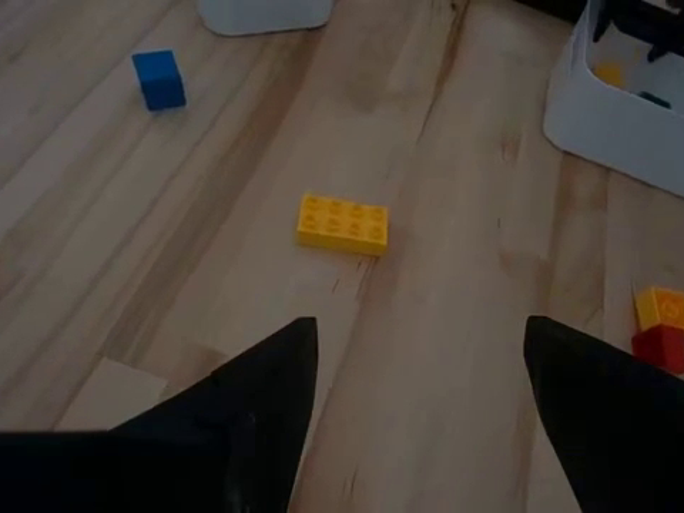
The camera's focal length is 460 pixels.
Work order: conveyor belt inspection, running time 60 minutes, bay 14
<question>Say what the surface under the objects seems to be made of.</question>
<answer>It seems to be made of light-coloured wood.</answer>
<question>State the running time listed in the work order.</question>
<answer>60 minutes</answer>
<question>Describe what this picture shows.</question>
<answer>A dark gripper's two fingers reach over a wooden surface with a yellow studded brick in the middle, a blue block at upper left, a yellow and red stack at the right edge, and white containers at the top.</answer>
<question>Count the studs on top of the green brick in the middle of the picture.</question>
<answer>The brick is yellow; it has eight studs.</answer>
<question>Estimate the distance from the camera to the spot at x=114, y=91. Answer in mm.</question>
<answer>384</answer>
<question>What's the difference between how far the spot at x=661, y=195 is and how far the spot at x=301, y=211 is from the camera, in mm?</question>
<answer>86</answer>
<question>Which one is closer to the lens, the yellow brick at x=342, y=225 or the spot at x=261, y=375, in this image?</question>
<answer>spot at x=261, y=375</answer>
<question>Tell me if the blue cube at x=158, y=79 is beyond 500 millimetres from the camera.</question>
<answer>nope</answer>
